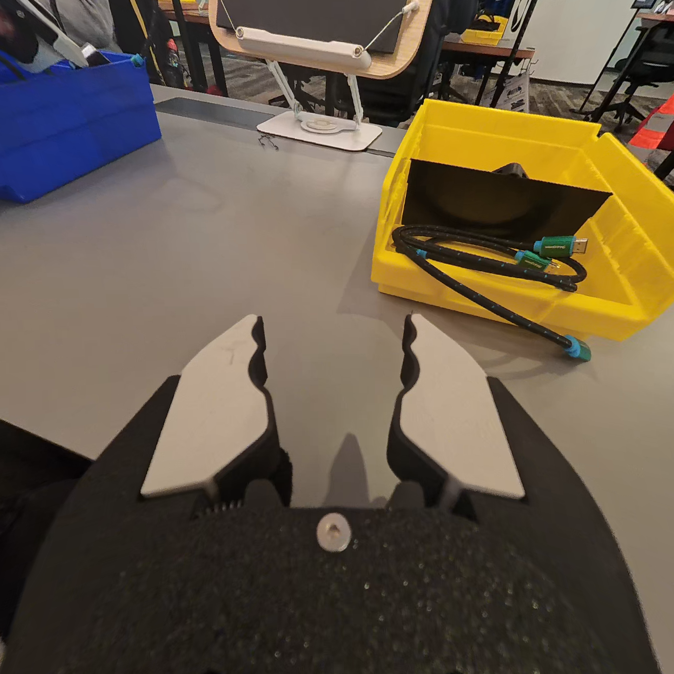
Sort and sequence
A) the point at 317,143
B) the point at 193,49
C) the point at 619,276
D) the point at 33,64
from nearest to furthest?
the point at 619,276 < the point at 33,64 < the point at 317,143 < the point at 193,49

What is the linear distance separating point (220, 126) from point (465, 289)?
2.003ft

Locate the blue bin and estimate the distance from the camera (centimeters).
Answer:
(73, 120), 35.8 centimeters

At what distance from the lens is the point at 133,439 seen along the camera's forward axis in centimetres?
6.9

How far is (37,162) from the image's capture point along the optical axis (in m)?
0.34

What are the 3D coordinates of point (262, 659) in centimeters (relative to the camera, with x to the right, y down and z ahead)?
(-1.0, 4.2, 3.7)

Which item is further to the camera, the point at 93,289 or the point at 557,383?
the point at 93,289

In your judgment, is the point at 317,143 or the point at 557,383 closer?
the point at 557,383

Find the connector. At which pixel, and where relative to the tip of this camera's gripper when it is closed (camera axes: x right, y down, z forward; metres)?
(578,350), offset (0.188, 0.020, 0.077)

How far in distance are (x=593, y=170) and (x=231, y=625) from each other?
18.11 inches

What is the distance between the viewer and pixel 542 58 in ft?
14.84

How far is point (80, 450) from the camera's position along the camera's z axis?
0.17 metres

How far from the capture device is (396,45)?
1.304ft

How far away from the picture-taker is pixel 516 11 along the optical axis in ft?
10.91

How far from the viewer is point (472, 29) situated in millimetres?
1641

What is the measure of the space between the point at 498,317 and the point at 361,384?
142 millimetres

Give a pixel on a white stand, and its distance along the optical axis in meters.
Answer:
(321, 127), 0.561 meters

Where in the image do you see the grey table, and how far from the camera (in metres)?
(182, 237), 0.318 metres

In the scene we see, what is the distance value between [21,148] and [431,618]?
525mm

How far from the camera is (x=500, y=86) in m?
1.46

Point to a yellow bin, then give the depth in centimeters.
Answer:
(510,138), 36.4 centimeters

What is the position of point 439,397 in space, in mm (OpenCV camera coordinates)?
(30, 18, 82)

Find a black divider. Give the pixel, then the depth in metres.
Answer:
(492, 204), 0.306 metres
